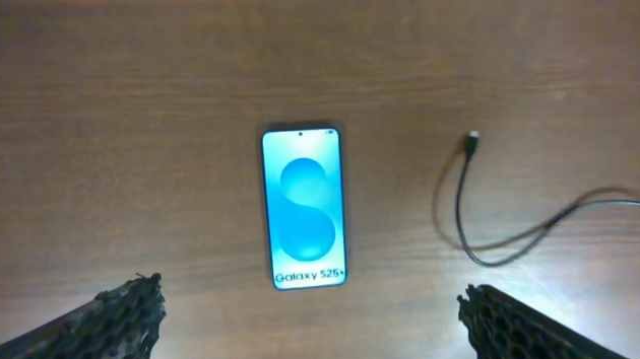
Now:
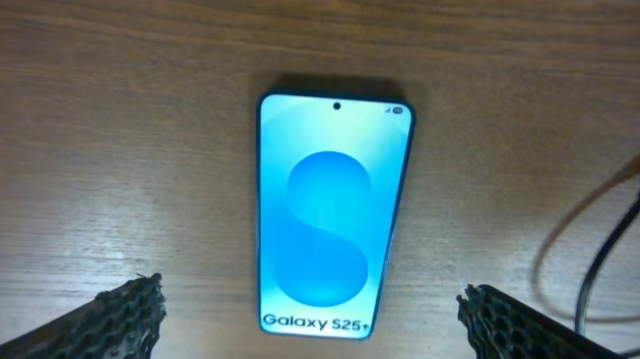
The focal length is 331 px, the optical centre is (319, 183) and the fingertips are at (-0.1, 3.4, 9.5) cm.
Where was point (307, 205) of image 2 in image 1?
[293, 191]
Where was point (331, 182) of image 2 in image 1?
[304, 175]
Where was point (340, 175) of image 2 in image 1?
[308, 171]
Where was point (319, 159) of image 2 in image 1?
[296, 163]
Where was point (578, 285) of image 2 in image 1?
[456, 224]
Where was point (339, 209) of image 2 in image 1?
[311, 191]
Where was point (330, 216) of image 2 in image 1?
[307, 196]
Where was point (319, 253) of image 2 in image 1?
[304, 222]
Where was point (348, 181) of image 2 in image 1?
[313, 173]
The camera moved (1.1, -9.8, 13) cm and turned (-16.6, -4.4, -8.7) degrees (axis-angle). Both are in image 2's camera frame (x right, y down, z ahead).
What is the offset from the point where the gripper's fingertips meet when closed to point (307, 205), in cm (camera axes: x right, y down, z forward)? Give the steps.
Same point in image 1: (293, 191)
Lens distortion: small
Without the rotation = (293, 191) rotated by (16.6, 4.4, 8.7) degrees = (325, 91)
Disparity in y = 91 - 205 = -114 px
Pixels from centre = 91 - 183 = -92 px
Depth = (focal length · move down - pixels from centre · move ahead) / disparity = (331 · (-9.8) - (-92) · 13) / (-114) = (-3243.8 - (-1196)) / (-114) = -2047.8 / (-114) = 18.0 cm
Right of the camera = (x - centre x) · depth / focal length = (307 - 319) · 18.0 / 331 = -0.7 cm
Down from the camera = (y - centre y) · depth / focal length = (205 - 183) · 18.0 / 331 = 1.2 cm
Offset = (right, down, depth) - fingertips = (-0.7, 1.2, 18.0) - (-0.1, 3.4, 9.5) = (-0.6, -2.2, 8.5) cm
Between the fingers? no
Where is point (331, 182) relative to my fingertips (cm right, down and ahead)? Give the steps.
Same point in image 1: (304, 175)
Lens distortion: small
Without the rotation = (304, 175) rotated by (16.6, 4.4, 8.7) degrees = (338, 76)
Disparity in y = 76 - 182 = -106 px
Pixels from centre = 76 - 183 = -107 px
Depth = (focal length · move down - pixels from centre · move ahead) / disparity = (331 · (-9.8) - (-107) · 13) / (-106) = (-3243.8 - (-1391)) / (-106) = -1852.8 / (-106) = 17.5 cm
Right of the camera = (x - centre x) · depth / focal length = (331 - 319) · 17.5 / 331 = 0.6 cm
Down from the camera = (y - centre y) · depth / focal length = (182 - 183) · 17.5 / 331 = -0.1 cm
Offset = (right, down, depth) - fingertips = (0.6, -0.1, 17.5) - (-0.1, 3.4, 9.5) = (0.7, -3.5, 8.0) cm
Between the fingers? no
